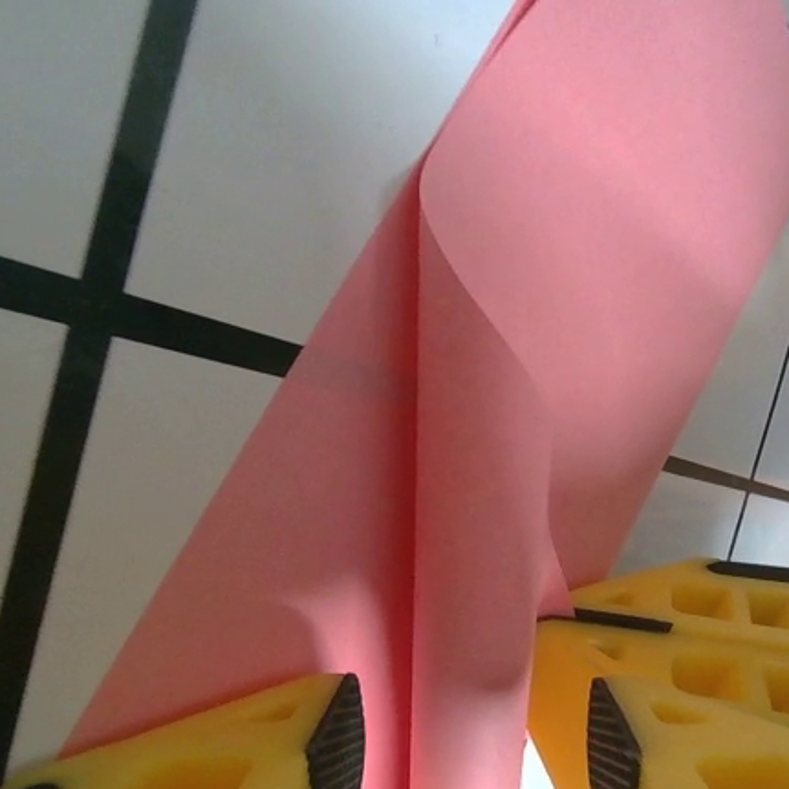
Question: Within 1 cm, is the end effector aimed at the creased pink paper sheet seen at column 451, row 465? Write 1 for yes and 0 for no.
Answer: 0

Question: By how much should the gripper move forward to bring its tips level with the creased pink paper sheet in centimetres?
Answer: 1.9 cm

